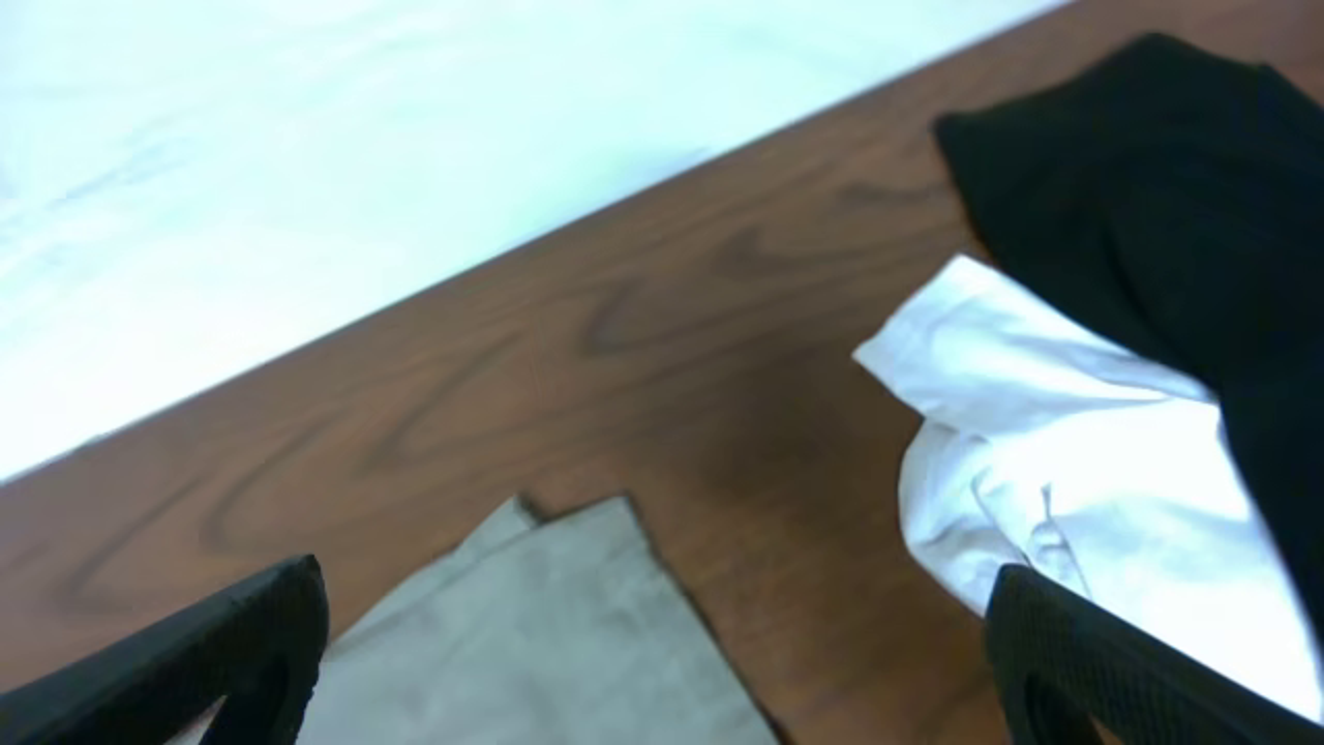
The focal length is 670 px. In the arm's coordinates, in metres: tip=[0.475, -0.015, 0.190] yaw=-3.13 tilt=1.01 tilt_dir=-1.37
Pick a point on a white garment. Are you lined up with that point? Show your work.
White garment: at (1068, 474)
Spot straight below the gripper: (805, 722)
Error right in the image ≈ 0.110 m
Error up in the image ≈ 0.082 m
Image right, in the arm's axes = (cos(yaw), sin(yaw)) = (cos(-3.13), sin(-3.13)) = (-1.000, -0.012)
Image up, in the arm's axes = (-sin(yaw), cos(yaw)) = (0.012, -1.000)
Move = error right × image right + error up × image up = 0.110 × (-1.000, -0.012) + 0.082 × (0.012, -1.000) = (-0.109, -0.083) m
Goal = tip + move = (0.475, -0.015) + (-0.109, -0.083) = (0.366, -0.098) m
Distance to move = √((-0.109)² + (-0.083)²) = 0.137 m
Lined up (within 0.02 m)? 0.137 ≥ 0.02, so no
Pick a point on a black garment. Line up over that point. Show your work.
Black garment: at (1138, 174)
Spot straight below the gripper: (805, 722)
Error right in the image ≈ 0.183 m
Error up in the image ≈ 0.228 m
Image right, in the arm's axes = (cos(yaw), sin(yaw)) = (cos(-3.13), sin(-3.13)) = (-1.000, -0.012)
Image up, in the arm's axes = (-sin(yaw), cos(yaw)) = (0.012, -1.000)
Move = error right × image right + error up × image up = 0.183 × (-1.000, -0.012) + 0.228 × (0.012, -1.000) = (-0.180, -0.230) m
Goal = tip + move = (0.475, -0.015) + (-0.180, -0.230) = (0.295, -0.245) m
Distance to move = √((-0.180)² + (-0.230)²) = 0.292 m
Lined up already (within 0.02 m)? 0.292 ≥ 0.02, so no
